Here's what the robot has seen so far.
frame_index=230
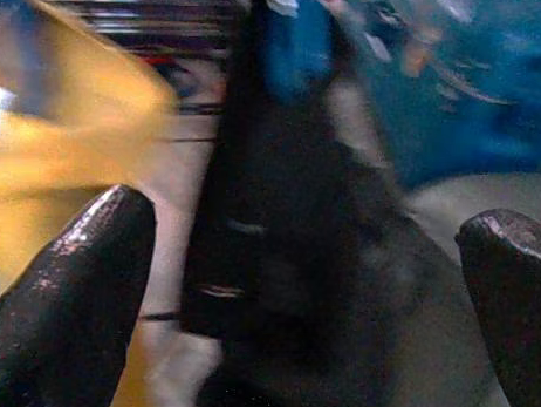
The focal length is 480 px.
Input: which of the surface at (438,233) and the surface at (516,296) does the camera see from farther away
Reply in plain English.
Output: Given the surface at (438,233) and the surface at (516,296), the farther one from the lens is the surface at (438,233).
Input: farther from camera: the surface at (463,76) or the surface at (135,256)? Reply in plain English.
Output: Of the surface at (463,76) and the surface at (135,256), the camera is farther from the surface at (463,76).
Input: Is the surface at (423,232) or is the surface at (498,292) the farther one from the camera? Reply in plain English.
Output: Between the surface at (498,292) and the surface at (423,232), the one that lies farther from the camera is the surface at (423,232).
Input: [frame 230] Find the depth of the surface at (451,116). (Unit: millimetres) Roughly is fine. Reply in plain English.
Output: The surface at (451,116) lies at roughly 517 millimetres from the camera.
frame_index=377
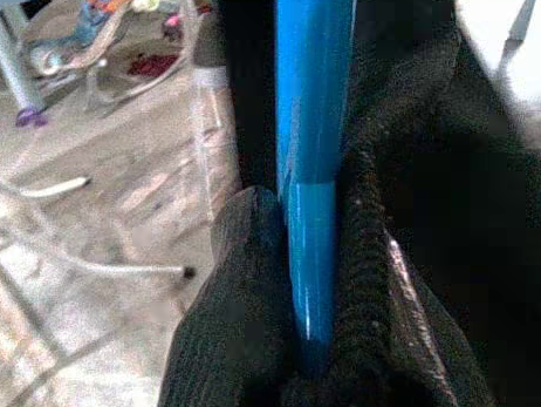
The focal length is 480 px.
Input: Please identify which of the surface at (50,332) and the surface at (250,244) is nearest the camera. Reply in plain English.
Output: Measured from the camera, the closer of the surface at (50,332) and the surface at (250,244) is the surface at (250,244).
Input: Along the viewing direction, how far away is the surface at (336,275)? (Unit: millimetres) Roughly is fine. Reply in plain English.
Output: The camera is separated from the surface at (336,275) by 63 millimetres.
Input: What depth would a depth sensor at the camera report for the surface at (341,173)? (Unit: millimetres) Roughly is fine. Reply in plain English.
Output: The estimated depth of the surface at (341,173) from the camera is 68 millimetres.
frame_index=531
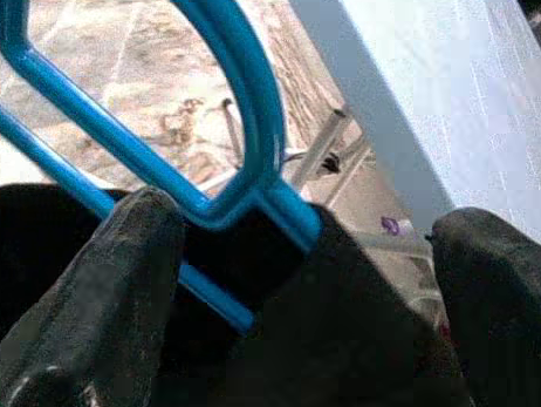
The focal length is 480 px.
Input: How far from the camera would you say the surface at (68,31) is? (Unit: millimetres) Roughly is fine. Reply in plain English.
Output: The surface at (68,31) appears at a camera distance of 1044 millimetres.
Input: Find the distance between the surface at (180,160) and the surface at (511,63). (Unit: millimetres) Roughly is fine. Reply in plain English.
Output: The distance separating the surface at (180,160) and the surface at (511,63) is roughly 736 millimetres.
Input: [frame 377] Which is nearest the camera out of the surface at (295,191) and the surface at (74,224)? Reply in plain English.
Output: Looking at the surface at (295,191) and the surface at (74,224), the camera sits closer to the surface at (295,191).
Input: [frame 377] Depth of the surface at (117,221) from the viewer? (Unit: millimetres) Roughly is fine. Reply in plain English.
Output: The surface at (117,221) lies at roughly 1209 millimetres from the camera.
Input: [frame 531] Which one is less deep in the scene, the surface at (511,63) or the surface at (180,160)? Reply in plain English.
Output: Comparing the surface at (511,63) with the surface at (180,160), the nearer to the camera is the surface at (511,63).
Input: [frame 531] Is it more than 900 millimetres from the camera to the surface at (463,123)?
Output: No
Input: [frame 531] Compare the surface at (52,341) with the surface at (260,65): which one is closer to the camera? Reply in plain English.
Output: Of the surface at (52,341) and the surface at (260,65), the camera is closer to the surface at (52,341).
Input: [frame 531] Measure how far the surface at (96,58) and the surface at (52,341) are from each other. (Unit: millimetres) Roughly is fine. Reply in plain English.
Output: The segment joining the surface at (96,58) and the surface at (52,341) has a length of 1135 millimetres.
